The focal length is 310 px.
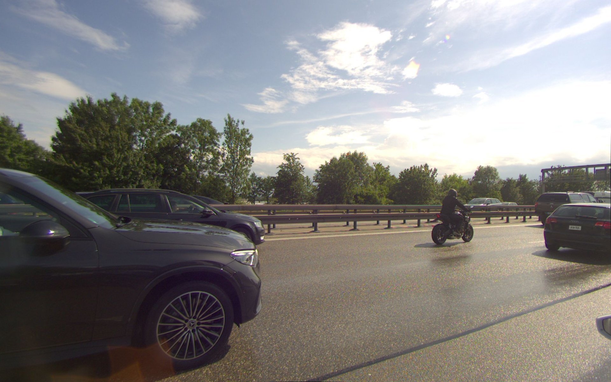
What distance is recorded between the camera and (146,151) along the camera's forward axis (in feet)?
117

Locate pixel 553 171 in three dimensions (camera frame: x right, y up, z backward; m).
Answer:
(61.87, 5.32, -78.88)

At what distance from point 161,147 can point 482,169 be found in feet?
198

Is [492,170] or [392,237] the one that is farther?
[492,170]

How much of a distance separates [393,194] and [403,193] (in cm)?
253

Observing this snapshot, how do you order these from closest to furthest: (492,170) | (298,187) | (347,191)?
(347,191), (298,187), (492,170)

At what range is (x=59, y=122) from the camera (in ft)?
107

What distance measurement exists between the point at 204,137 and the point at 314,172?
2617cm

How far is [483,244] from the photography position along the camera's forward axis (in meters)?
9.49

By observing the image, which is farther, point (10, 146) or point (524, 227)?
point (10, 146)

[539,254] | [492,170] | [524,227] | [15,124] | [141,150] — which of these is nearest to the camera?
[539,254]

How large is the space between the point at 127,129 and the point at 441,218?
115ft

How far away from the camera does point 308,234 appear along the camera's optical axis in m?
10.8

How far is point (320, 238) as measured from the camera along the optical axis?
9.97 meters

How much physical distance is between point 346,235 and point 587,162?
70939 mm

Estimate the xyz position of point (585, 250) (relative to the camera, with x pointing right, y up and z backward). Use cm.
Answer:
(778, -153, -877)

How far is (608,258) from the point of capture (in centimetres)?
772

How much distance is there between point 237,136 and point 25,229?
115ft

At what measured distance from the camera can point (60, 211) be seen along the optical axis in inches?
137

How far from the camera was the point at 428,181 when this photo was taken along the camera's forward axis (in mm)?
49737

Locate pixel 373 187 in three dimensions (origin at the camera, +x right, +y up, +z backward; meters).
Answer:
(10.26, 0.91, -49.03)

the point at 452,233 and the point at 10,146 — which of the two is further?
the point at 10,146

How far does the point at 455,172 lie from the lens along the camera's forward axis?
73880 millimetres
